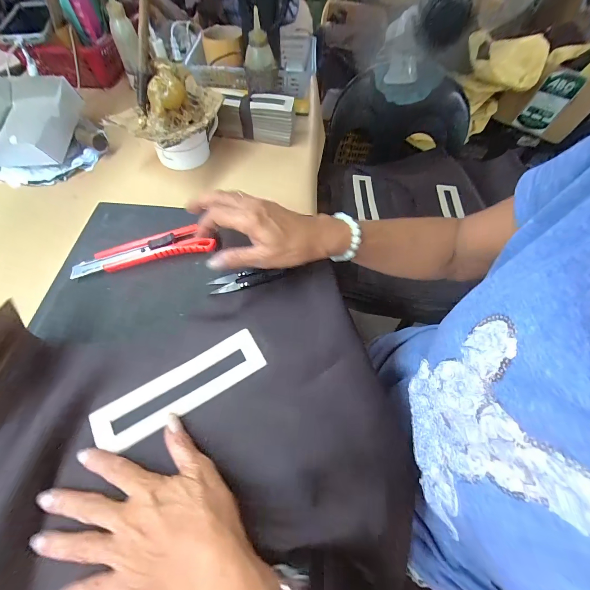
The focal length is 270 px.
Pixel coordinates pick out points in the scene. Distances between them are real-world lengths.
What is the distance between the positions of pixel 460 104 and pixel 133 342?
3.175 feet

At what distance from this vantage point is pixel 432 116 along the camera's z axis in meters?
0.77

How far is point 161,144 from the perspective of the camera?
1.165 ft

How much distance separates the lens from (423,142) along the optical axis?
0.81m

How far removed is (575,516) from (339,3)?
1969mm

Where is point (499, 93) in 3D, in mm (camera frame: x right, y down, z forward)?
(904, -892, 1253)

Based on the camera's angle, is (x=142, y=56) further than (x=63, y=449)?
Yes

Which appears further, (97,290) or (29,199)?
(29,199)

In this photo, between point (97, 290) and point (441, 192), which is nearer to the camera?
point (97, 290)

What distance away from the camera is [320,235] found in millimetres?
275

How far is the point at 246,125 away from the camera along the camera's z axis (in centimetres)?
46.2

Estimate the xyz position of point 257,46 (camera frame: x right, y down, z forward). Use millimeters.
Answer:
(-58, -374, 413)

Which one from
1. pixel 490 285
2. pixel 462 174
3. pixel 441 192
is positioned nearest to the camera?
pixel 490 285

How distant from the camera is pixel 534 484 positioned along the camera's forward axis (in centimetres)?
15.2

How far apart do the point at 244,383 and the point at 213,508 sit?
95 mm

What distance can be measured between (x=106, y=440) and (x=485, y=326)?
0.32 meters

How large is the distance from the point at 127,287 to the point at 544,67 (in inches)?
68.66

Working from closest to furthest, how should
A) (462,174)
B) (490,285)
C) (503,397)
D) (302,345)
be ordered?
1. (503,397)
2. (490,285)
3. (302,345)
4. (462,174)

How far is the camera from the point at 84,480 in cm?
21.2

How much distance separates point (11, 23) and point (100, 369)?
0.80 meters

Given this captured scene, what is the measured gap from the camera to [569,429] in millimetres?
141

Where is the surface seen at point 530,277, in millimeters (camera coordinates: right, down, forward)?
(154, -11, 187)

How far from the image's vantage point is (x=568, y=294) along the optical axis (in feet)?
0.54
